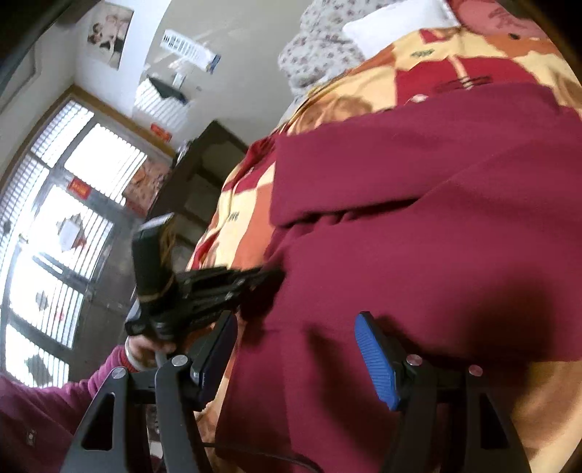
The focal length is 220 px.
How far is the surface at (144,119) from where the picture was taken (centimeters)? 170.1 centimeters
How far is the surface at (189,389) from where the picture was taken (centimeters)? 6.6 centimeters
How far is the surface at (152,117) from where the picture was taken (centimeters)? 167.1 centimeters
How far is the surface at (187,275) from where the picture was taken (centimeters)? 25.4 centimeters
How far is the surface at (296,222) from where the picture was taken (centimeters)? 26.3 centimeters
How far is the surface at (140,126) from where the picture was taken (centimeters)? 178.8 centimeters
